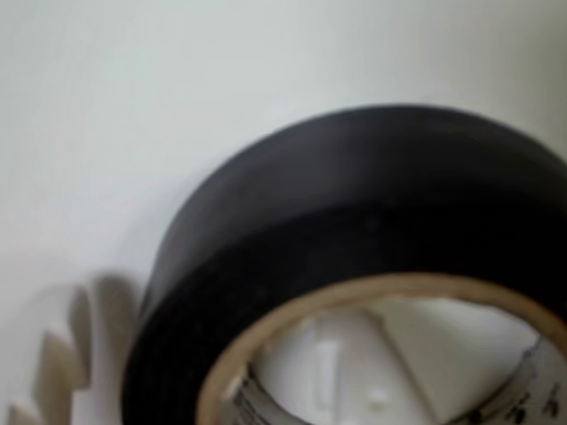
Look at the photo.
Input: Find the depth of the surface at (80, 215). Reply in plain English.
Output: 4.2in or so.
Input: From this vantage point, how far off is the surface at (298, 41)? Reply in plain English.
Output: It's about 4.0in away.
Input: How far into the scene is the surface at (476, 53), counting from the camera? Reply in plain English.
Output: 4.0in, roughly.
